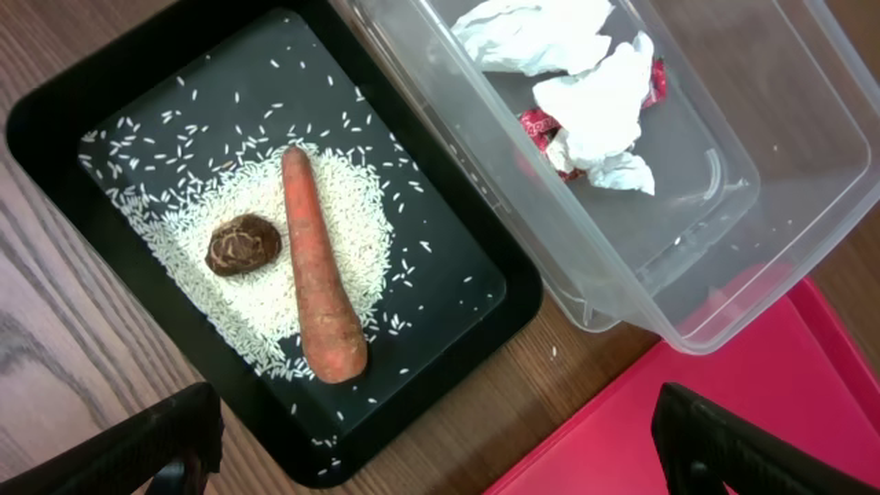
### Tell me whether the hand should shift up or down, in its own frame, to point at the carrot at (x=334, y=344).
down

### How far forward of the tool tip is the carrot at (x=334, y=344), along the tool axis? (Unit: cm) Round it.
13

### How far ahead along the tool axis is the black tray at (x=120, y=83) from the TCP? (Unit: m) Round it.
0.20

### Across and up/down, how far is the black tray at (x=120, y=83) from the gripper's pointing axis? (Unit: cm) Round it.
19 to the left, then 5 up

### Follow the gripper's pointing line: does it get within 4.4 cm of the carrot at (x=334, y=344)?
No

